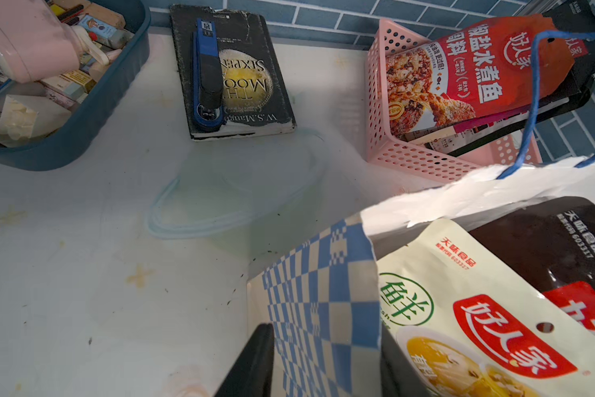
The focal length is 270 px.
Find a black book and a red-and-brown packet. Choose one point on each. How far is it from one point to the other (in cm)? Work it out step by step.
Black book: at (255, 97), depth ~ 40.1 cm
Red-and-brown packet: at (461, 78), depth ~ 41.7 cm
Gap across the image ~ 31.7 cm
Depth gap = 41.7 - 40.1 = 1.6 cm
Distance = sqrt(gap across the image**2 + depth gap**2) = sqrt(31.7**2 + 1.6**2) = 31.7 cm
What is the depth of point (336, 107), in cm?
48.1
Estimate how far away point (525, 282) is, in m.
0.16
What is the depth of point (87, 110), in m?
0.28
